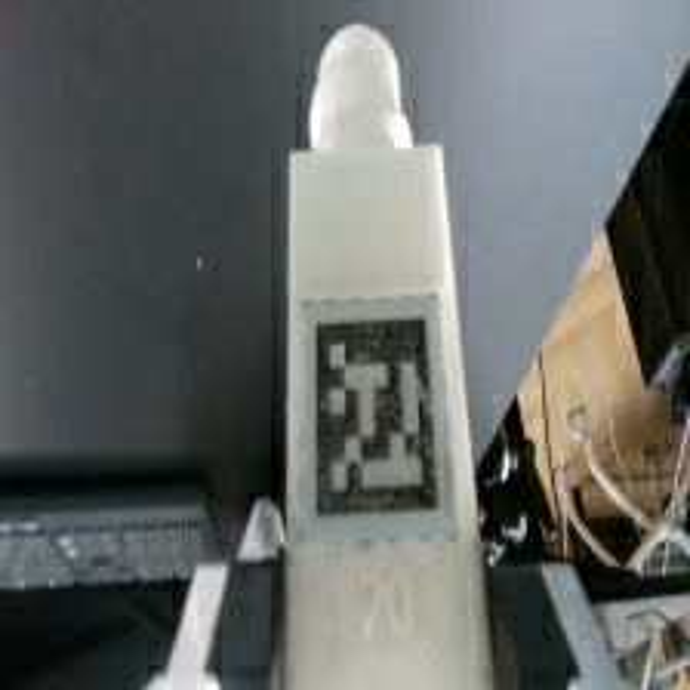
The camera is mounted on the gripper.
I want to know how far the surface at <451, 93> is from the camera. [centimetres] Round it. 27
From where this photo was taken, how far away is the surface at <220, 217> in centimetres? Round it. 30
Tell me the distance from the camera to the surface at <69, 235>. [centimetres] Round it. 29
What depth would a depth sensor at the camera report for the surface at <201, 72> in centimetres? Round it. 25
